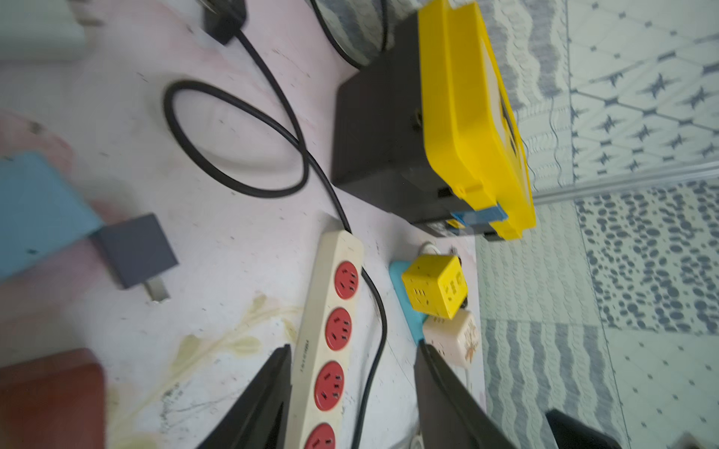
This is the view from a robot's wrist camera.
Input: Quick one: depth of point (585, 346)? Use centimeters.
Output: 62.0 centimeters
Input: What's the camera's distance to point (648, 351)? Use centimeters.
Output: 55.6 centimeters
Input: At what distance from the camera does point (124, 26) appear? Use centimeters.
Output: 17.3 centimeters
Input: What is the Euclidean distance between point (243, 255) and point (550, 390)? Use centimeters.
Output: 81.8 centimeters
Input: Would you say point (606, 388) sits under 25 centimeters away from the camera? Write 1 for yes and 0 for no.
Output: 0
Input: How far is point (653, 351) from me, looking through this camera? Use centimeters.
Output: 55.1 centimeters
